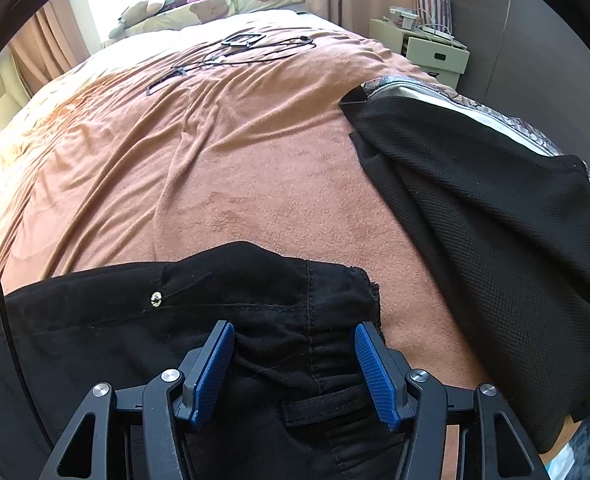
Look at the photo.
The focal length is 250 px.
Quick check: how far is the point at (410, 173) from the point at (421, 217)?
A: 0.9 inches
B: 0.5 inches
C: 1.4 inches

C

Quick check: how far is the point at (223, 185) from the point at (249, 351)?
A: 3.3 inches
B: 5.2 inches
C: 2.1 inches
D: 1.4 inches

B

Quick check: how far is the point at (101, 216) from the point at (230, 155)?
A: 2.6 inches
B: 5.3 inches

B

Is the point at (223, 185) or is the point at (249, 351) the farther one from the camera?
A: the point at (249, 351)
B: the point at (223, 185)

B

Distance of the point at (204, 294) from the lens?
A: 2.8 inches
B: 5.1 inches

B

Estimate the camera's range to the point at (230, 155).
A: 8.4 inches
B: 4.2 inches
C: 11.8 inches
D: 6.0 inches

A

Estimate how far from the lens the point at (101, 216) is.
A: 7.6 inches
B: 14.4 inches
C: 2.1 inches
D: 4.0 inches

A

